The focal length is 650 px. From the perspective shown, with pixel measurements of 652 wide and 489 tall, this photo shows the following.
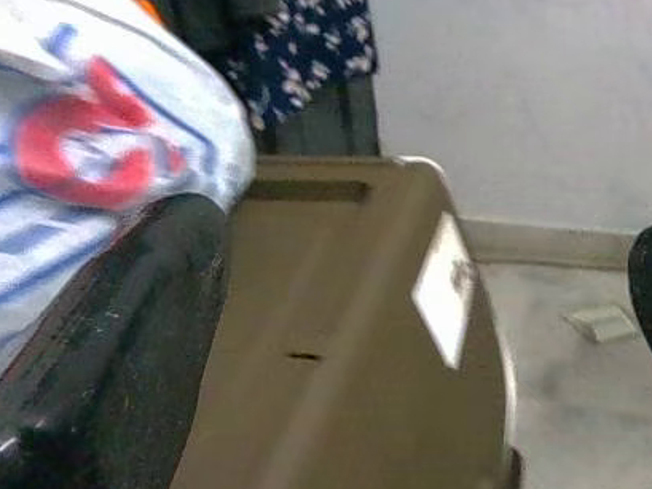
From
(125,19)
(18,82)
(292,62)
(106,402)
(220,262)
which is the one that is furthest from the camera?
(292,62)

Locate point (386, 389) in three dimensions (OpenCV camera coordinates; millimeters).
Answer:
(27, 63, 286)

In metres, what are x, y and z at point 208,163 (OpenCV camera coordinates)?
(-0.061, -0.043, 0.347)

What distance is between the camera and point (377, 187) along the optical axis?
0.399m

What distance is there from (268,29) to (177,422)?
93.3cm

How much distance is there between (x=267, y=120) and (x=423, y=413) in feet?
2.373

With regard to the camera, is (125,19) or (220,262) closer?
(220,262)

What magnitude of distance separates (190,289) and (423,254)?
28.2 centimetres

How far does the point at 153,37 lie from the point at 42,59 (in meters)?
0.124

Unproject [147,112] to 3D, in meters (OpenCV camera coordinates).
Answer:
(-0.081, -0.061, 0.303)

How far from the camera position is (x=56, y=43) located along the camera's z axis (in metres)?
0.272

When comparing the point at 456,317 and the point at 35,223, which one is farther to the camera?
the point at 456,317

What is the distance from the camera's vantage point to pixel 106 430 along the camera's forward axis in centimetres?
6.5

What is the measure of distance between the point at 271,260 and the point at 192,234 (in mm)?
284

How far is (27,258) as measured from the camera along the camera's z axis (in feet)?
0.866

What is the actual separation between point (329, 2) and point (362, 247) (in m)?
0.863

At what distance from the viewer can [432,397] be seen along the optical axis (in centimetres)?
32.7

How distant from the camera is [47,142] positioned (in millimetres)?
268

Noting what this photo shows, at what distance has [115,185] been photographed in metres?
0.282

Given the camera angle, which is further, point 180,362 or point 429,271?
point 429,271

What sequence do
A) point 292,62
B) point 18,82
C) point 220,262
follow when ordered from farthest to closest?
point 292,62
point 18,82
point 220,262

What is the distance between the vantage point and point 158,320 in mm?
74

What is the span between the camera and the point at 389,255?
1.083 ft
